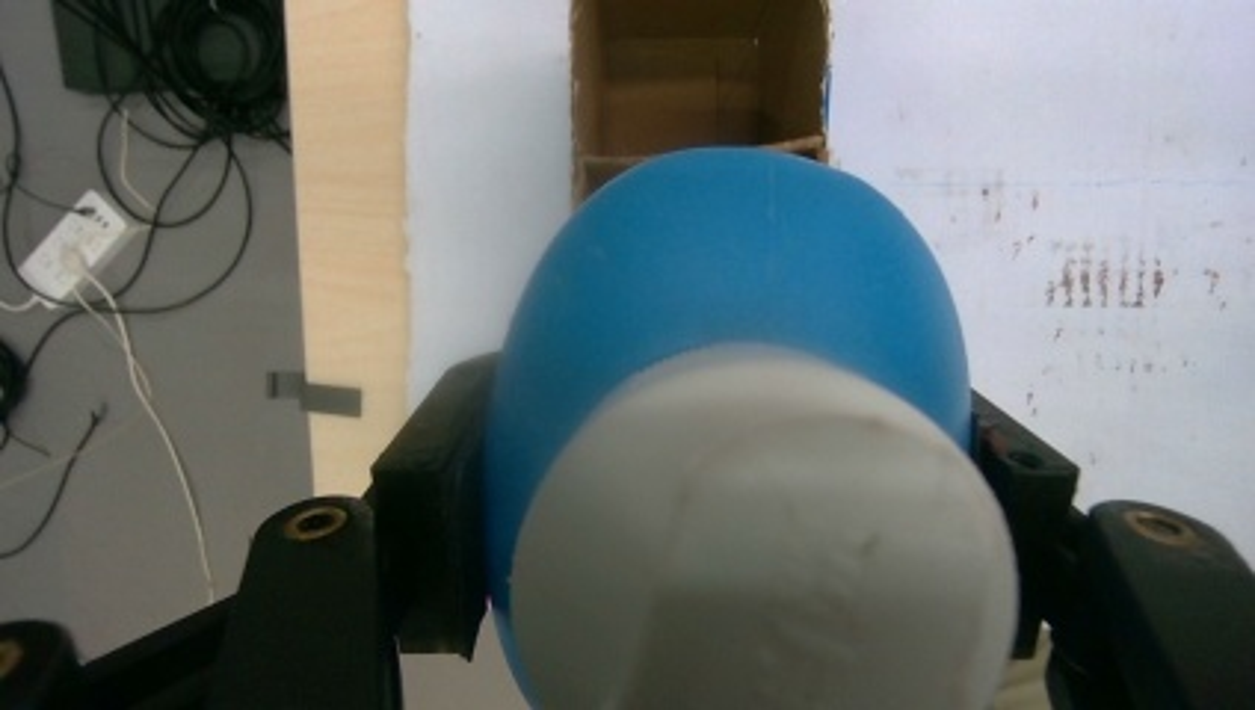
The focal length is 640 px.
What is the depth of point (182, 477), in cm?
121.7
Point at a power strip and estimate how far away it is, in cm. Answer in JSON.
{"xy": [66, 249], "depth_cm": 114.8}
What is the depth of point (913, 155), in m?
0.414
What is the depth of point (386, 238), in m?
0.444
